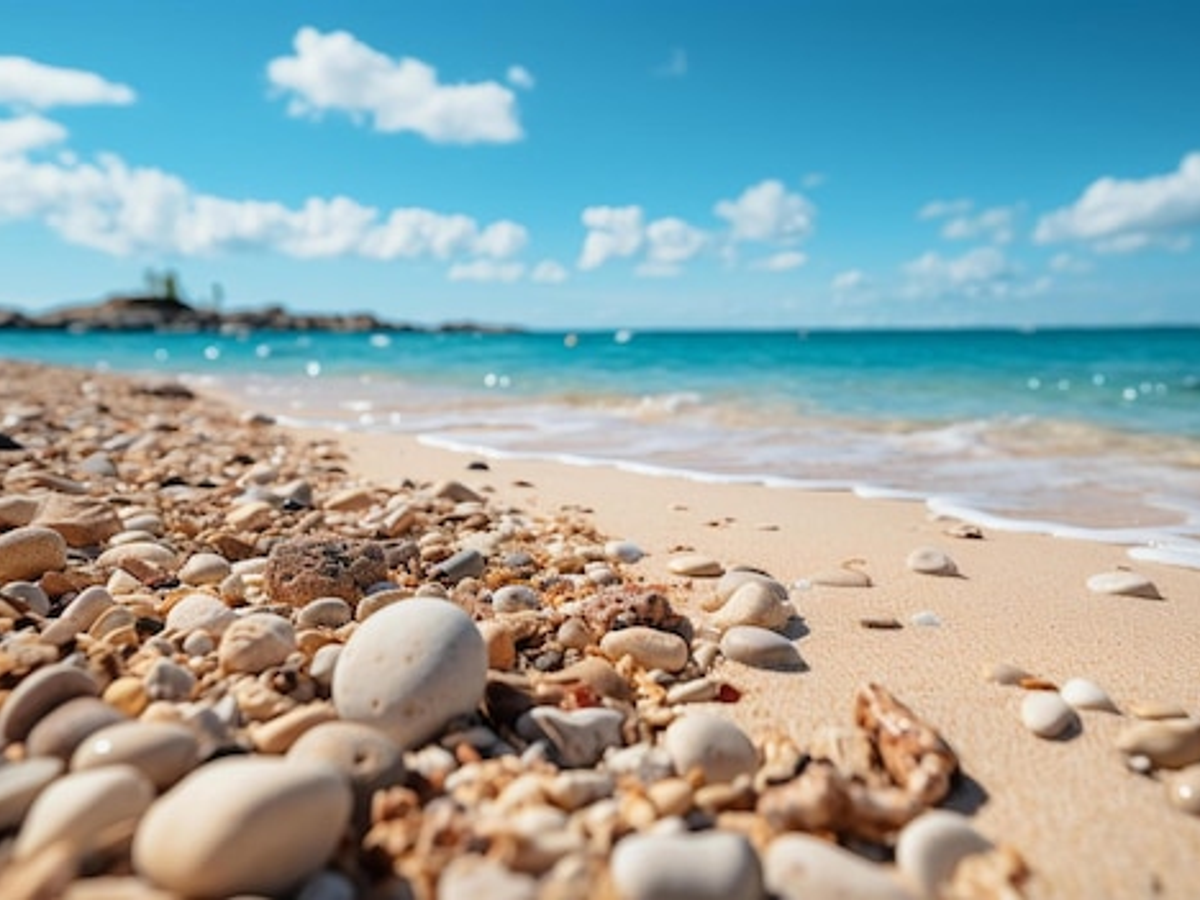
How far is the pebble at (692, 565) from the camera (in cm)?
55.2
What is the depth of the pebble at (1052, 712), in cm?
33.7
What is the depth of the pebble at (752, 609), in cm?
44.6
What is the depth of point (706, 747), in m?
0.29
